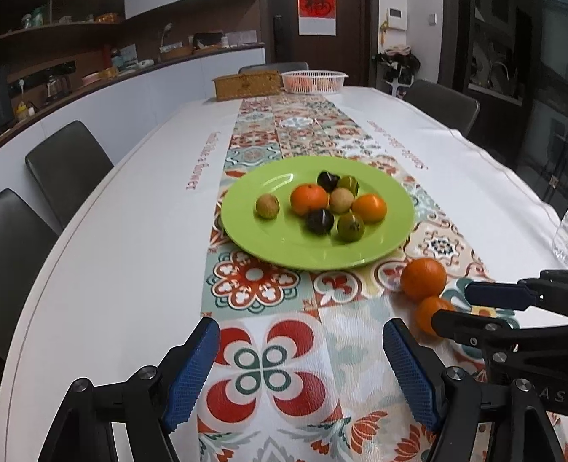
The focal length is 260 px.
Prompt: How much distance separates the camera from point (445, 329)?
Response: roughly 129 mm

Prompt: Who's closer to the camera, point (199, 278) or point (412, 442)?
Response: point (412, 442)

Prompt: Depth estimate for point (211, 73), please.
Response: roughly 1599 mm

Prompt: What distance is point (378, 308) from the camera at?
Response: roughly 198 mm

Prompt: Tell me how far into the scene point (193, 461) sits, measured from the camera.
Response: roughly 112 mm

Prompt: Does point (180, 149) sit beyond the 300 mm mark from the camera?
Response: yes

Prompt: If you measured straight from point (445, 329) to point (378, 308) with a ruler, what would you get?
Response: roughly 72 mm

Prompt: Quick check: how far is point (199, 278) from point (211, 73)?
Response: roughly 1877 mm

